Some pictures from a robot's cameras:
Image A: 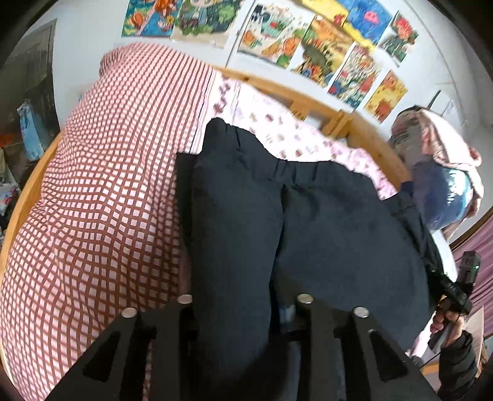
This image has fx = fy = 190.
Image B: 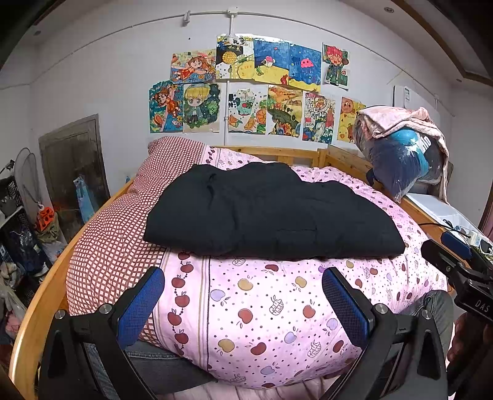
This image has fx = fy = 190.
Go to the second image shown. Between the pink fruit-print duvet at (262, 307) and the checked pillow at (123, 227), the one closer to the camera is the pink fruit-print duvet.
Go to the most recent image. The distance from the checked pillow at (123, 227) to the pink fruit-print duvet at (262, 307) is 291 millimeters.
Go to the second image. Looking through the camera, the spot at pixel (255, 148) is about 1240 millimeters away.
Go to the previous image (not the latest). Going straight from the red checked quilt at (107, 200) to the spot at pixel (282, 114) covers 427 millimeters.
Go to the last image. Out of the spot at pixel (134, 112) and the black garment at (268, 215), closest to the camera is the black garment at (268, 215).
